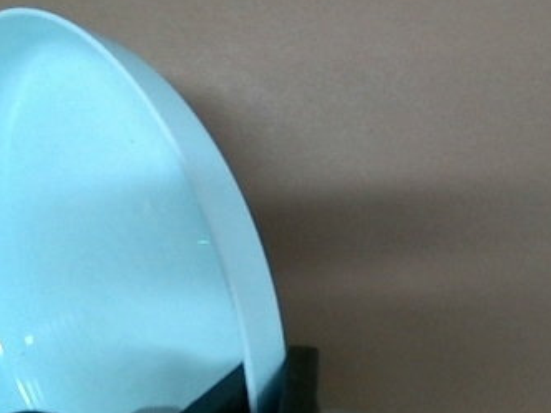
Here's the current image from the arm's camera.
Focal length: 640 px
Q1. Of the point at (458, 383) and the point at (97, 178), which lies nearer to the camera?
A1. the point at (97, 178)

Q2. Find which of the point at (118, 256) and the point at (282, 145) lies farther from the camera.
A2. the point at (282, 145)

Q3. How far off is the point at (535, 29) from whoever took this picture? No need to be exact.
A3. 28 cm

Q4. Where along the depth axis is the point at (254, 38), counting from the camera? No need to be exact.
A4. 28 cm

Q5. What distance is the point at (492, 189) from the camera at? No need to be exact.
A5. 28 cm

